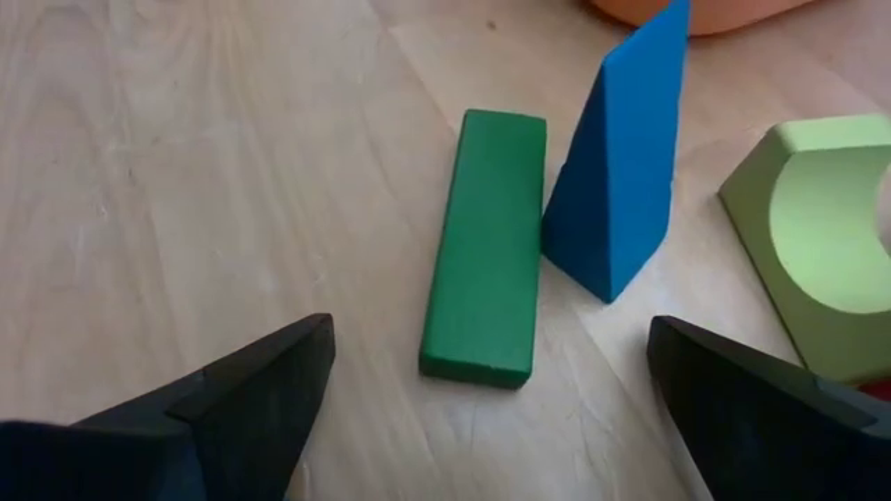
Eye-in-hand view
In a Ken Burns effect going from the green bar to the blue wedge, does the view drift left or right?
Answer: right
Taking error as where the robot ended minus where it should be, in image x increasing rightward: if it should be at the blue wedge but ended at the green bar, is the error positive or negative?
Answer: negative
